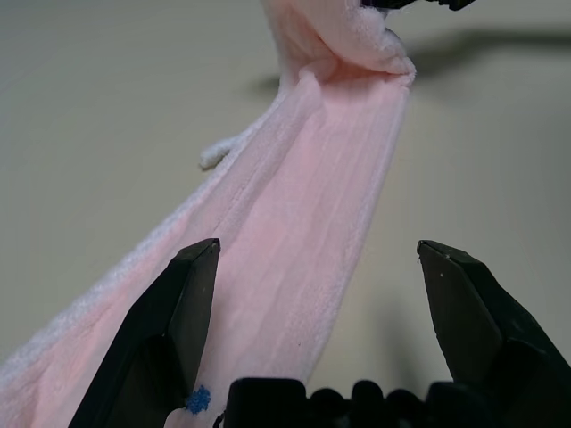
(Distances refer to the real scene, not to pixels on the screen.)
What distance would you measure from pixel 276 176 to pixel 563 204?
16.1 cm

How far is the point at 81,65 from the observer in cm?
44.1

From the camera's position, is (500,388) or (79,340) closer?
(500,388)

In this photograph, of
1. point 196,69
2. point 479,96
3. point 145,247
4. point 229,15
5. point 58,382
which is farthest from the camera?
point 229,15

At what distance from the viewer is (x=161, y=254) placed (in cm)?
19.1

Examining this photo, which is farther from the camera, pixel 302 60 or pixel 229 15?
pixel 229 15

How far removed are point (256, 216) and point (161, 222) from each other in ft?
0.208

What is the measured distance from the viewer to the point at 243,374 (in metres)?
0.142

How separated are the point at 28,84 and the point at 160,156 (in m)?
0.281

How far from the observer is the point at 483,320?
80mm

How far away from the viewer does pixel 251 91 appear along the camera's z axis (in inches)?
12.91

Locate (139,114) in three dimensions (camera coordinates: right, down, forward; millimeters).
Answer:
(-134, -100, 326)

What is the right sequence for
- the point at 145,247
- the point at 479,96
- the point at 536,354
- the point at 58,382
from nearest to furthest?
the point at 536,354, the point at 58,382, the point at 145,247, the point at 479,96

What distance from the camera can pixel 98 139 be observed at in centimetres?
30.5

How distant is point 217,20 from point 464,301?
53.1 centimetres

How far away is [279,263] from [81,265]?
12.0 centimetres

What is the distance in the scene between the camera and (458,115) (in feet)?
0.843

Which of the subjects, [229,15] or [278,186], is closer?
[278,186]

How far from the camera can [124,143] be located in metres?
0.294

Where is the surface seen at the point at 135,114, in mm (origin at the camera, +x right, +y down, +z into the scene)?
(-139, -100, 328)

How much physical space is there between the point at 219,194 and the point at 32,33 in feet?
1.995

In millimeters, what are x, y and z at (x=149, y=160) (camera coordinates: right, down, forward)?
(-104, -47, 271)

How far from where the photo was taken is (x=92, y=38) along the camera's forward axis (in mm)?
515
